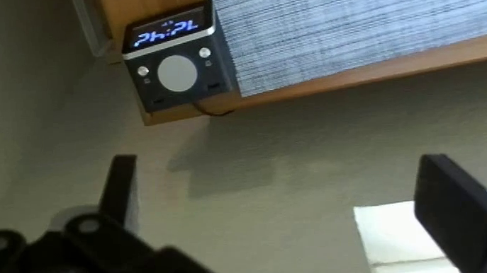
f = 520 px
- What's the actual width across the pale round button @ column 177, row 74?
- 4.0 centimetres.
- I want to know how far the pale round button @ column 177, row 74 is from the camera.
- 51.7 centimetres.
